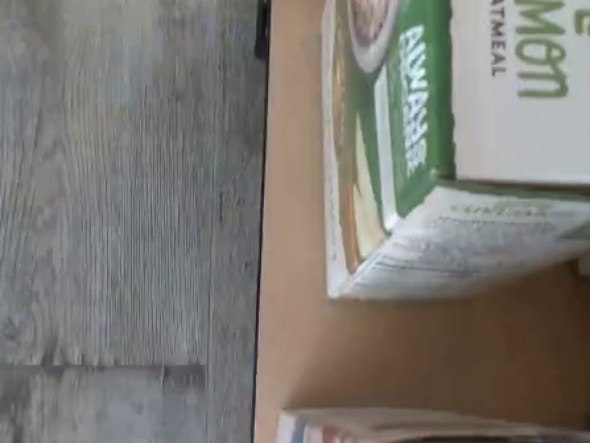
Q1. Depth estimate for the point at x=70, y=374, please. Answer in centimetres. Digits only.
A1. 41.1

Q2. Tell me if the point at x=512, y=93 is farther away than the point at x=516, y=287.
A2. No

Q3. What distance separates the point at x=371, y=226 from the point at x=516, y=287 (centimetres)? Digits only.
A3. 15.5

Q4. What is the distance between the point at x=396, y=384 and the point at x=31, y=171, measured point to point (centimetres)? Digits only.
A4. 23.0

